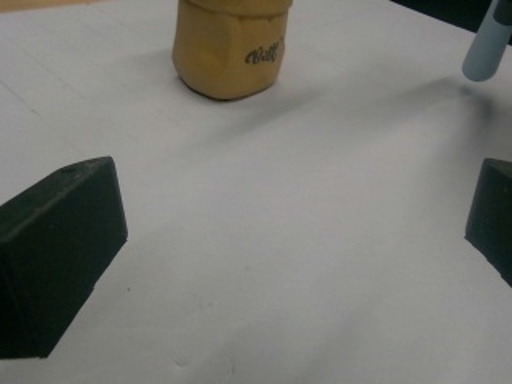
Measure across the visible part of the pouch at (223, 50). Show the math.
Real span ~ 7.9 cm
Edges: (173, 50), (284, 50)
Apparent span = 284 - 173 = 111 px
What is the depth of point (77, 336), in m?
0.125
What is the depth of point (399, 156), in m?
0.243
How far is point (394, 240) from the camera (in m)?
0.185
